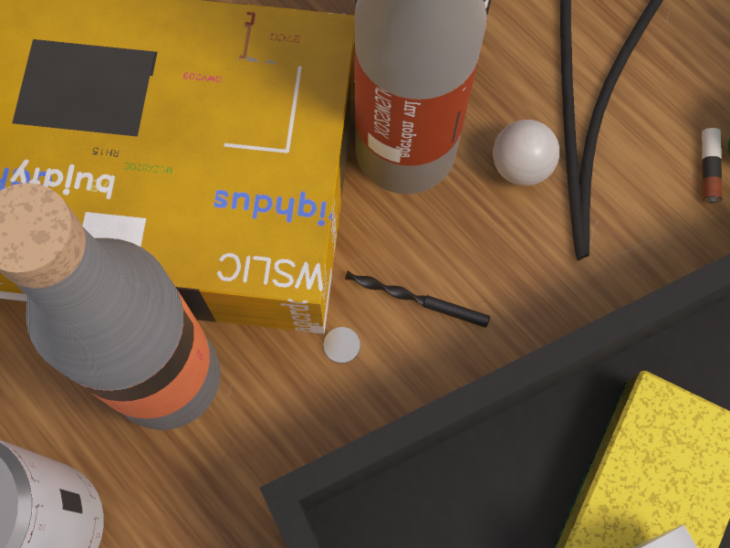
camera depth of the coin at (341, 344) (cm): 52
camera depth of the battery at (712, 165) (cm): 55
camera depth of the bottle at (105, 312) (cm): 35
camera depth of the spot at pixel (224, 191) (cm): 48
